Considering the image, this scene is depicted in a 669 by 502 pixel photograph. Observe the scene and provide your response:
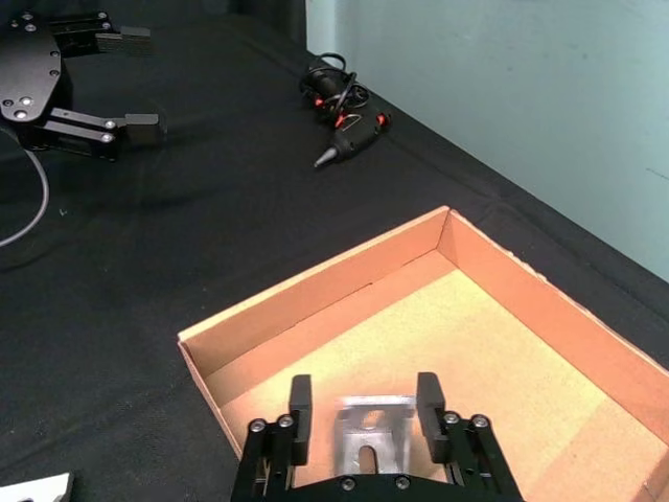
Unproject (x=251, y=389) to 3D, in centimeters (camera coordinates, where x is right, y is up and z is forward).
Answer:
(-4.6, -7.7, 23.0)

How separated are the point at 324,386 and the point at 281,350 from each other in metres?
0.034

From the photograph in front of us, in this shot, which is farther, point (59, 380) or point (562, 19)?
point (562, 19)

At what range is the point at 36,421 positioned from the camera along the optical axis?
0.210 metres

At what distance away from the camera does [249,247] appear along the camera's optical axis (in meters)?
0.309

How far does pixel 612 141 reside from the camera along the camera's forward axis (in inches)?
22.01

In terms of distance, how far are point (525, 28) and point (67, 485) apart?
0.724m

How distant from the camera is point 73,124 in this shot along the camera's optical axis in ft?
0.759

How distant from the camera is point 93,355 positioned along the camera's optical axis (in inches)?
9.38

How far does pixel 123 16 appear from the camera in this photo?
2.219ft

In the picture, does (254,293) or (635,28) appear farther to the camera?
(635,28)

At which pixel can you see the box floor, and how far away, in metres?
(491, 345), 0.262 metres

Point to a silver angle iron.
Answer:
[369, 441]

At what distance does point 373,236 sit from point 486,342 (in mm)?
116

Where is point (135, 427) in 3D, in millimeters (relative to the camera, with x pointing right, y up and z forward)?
(-103, -91, 212)

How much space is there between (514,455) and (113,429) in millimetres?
210

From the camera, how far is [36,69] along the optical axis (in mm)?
233

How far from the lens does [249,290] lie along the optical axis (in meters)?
0.281

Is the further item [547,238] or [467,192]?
[467,192]
